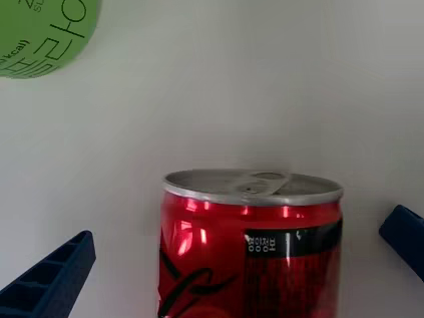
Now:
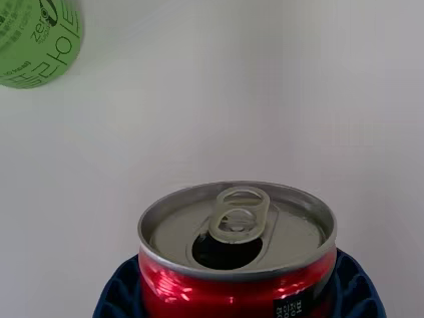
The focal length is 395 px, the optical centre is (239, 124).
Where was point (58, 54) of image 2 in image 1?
[68, 24]
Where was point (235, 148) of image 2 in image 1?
[345, 139]
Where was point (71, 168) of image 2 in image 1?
[110, 182]
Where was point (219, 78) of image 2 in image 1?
[309, 33]
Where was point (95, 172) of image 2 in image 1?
[144, 186]
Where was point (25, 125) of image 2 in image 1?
[41, 128]
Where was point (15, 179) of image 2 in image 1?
[39, 201]
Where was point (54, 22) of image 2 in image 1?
out of view
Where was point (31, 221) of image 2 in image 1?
hidden
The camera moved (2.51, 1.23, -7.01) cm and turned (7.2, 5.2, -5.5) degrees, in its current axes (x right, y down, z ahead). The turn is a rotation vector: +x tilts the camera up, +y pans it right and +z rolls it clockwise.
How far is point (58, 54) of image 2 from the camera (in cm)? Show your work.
Match in image 1: (68, 24)
Lens distortion: small
Without the rotation = (68, 24) rotated by (-7.2, -5.2, 5.5) degrees = (37, 55)
Parallax in x = 37 - 58 = -21 px
Pixels from centre = 37 - 239 = -202 px
Depth = (focal length · move right - pixels from centre · move ahead) / parallax = (395 · 2.51 - (-202) · (-7.01)) / (-21) = (991.45 - 1416.02) / (-21) = -424.57 / (-21) = 20.2 cm
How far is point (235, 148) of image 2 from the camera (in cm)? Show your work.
Match in image 1: (345, 139)
Lens distortion: small
Without the rotation = (345, 139) rotated by (-7.2, -5.2, 5.5) degrees = (304, 197)
Parallax in x = 304 - 235 = 69 px
Pixels from centre = 304 - 239 = 65 px
Depth = (focal length · move right - pixels from centre · move ahead) / parallax = (395 · 2.51 - 65 · (-7.01)) / 69 = (991.45 - (-455.65)) / 69 = 1447.1 / 69 = 21.0 cm
